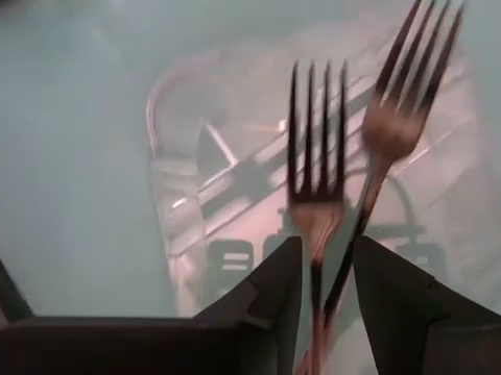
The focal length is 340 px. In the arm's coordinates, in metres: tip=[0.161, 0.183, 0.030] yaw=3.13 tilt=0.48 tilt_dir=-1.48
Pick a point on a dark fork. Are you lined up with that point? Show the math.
Dark fork: at (316, 201)
Going straight down, the gripper lands at: (324, 246)
Offset right in the image ≈ -0.002 m
Offset up in the image ≈ 0.018 m
Image right, in the arm's axes = (cos(yaw), sin(yaw)) = (cos(3.13), sin(3.13)) = (-1.000, 0.012)
Image up, in the arm's axes = (-sin(yaw), cos(yaw)) = (-0.012, -1.000)
Move = offset right × image right + offset up × image up = -0.002 × (-1.000, 0.012) + 0.018 × (-0.012, -1.000) = (0.002, -0.018) m
New position = tip + move = (0.161, 0.183) + (0.002, -0.018) = (0.163, 0.165) m
Length of the move = √(0.002² + (-0.018)²) = 0.018 m
Lined up (within 0.02 m)? 0.018 < 0.02, so yes
